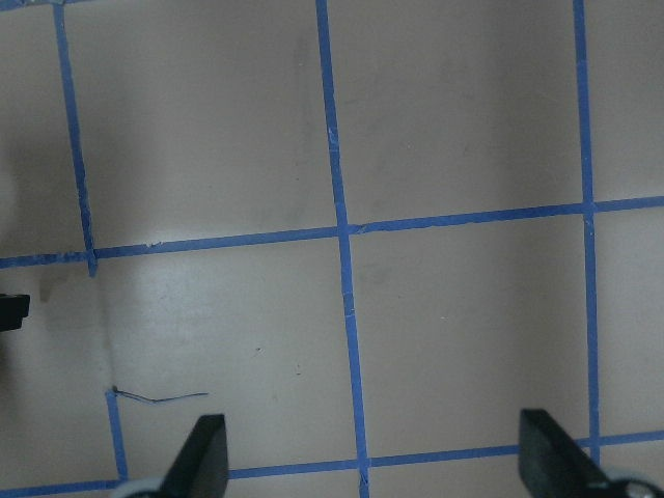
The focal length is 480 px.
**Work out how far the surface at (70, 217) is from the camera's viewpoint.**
466 millimetres

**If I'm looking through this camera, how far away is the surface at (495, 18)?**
446 millimetres

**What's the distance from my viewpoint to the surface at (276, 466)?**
496 millimetres

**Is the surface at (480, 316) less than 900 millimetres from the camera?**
yes

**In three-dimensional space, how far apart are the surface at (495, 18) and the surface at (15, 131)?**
464 millimetres

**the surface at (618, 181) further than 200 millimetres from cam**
yes

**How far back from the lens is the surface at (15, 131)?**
456 millimetres

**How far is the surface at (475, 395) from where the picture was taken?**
488 millimetres

